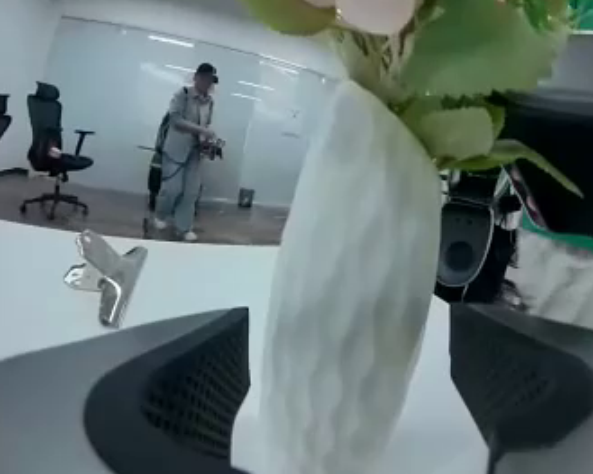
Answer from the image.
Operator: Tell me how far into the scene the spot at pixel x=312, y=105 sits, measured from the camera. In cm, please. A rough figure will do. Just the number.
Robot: 426
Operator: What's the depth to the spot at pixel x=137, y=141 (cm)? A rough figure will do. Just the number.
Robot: 372
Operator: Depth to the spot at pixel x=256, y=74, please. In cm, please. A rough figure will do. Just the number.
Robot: 387
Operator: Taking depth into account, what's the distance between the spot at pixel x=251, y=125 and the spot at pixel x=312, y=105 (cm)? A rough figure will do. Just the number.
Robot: 110
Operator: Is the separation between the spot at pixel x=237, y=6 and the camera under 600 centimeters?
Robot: Yes.
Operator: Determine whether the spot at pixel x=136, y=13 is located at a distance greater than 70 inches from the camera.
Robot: Yes.
